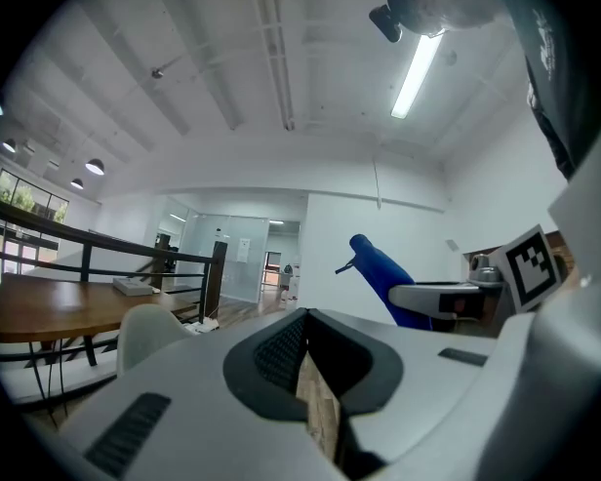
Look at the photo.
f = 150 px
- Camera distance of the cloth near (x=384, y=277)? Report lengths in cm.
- 15cm
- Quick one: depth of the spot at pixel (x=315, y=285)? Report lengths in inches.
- 71in
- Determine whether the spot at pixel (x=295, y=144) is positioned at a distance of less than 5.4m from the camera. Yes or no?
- yes
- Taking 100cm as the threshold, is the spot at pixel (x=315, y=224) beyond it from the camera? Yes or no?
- yes
